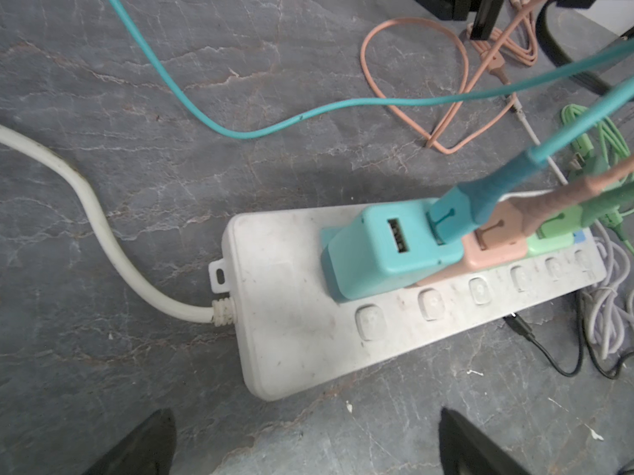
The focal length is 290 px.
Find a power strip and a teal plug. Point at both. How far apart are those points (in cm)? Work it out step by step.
Power strip: pixel (308, 338), depth ≈ 12.8 cm
Teal plug: pixel (385, 252), depth ≈ 9.7 cm
Offset in the image plane ≈ 4.4 cm
Depth offset = 12.8 − 9.7 = 3.1 cm
Total distance = √(offset in the image plane² + depth offset²) = √(4.4² + 3.1²) = 5.4 cm
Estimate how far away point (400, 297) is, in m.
0.153
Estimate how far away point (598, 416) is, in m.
0.238
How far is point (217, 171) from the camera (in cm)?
16.3
